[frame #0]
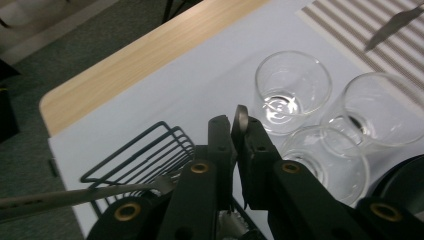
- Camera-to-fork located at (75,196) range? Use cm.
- That's 13.6 cm.
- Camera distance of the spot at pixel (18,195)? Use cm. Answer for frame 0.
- 97.4 cm, roughly.
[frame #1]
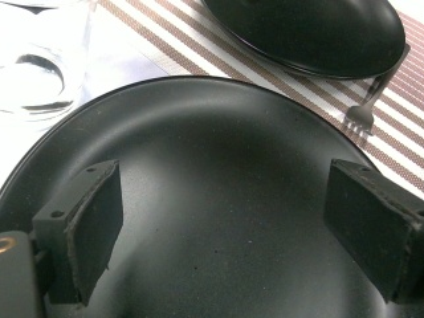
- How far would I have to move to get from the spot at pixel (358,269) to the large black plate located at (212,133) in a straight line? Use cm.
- Estimated: 11.2 cm.
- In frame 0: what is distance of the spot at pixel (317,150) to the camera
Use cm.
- Estimated at 26.0 cm.
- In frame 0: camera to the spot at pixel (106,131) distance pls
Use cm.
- I'd estimate 30.5 cm.
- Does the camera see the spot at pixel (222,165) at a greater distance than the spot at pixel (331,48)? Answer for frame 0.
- No.
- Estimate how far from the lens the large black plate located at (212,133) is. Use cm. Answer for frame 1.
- Depth: 18.2 cm.
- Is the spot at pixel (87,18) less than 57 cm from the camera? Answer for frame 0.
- No.
